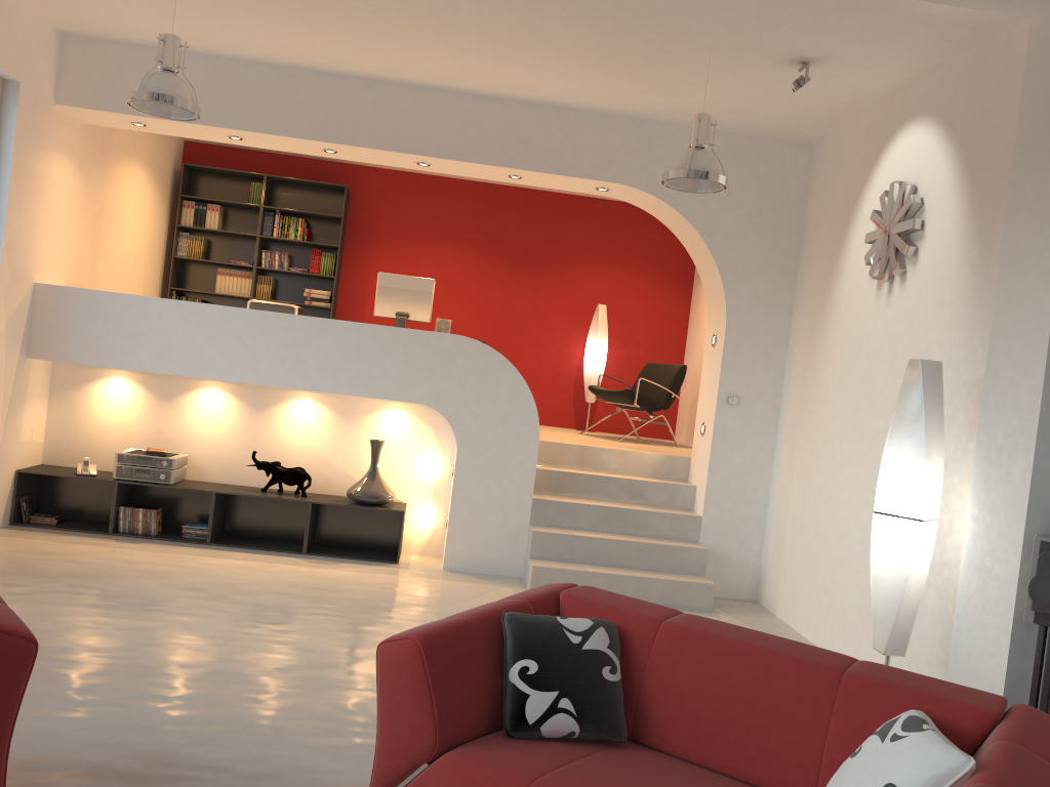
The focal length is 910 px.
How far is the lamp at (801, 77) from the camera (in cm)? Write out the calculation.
Edge pixels: (806, 60), (793, 93)
Physical size ≈ 20.6 cm
Size in the image = √((806 − 793)² + (93 − 60)²) = 35 px
Distance from the camera = focal length × physical size / size in the image = 910 × 20.6 / 35 = 535.6 cm
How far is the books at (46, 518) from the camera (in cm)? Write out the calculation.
Edge pixels: (29, 516), (62, 519)
Physical size ≈ 24.1 cm
Size in the image = √((62 − 29)² + (519 − 516)²) = 33 px
Distance from the camera = focal length × physical size / size in the image = 910 × 24.1 / 33 = 664.6 cm
